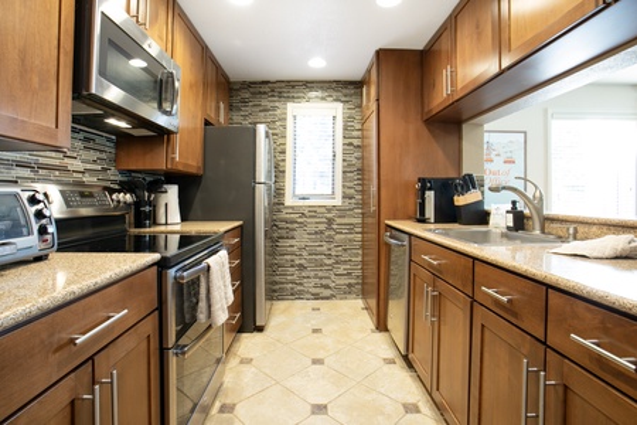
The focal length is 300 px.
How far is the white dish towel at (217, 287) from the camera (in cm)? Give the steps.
Endpoints: (221, 249), (215, 326)
Real span ≈ 34.7 cm
Apparent span = √((221 − 215)² + (326 − 249)²) = 77 px
Depth = focal length × real span / apparent span = 300 × 34.7 / 77 = 135.2 cm
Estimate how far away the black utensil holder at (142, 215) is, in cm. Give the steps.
Endpoints: (142, 200), (142, 227)
Real span ≈ 17.4 cm
Apparent span = 227 − 200 = 27 px
Depth = focal length × real span / apparent span = 300 × 17.4 / 27 = 193.3 cm
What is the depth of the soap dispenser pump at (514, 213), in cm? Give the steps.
Endpoints: (515, 199), (515, 231)
Real span ≈ 17.8 cm
Apparent span = 231 − 199 = 32 px
Depth = focal length × real span / apparent span = 300 × 17.8 / 32 = 166.9 cm
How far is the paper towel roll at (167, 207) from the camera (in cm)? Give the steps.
Endpoints: (166, 184), (168, 224)
Real span ≈ 28.3 cm
Apparent span = √((168 − 166)² + (224 − 184)²) = 40 px
Depth = focal length × real span / apparent span = 300 × 28.3 / 40 = 212.2 cm
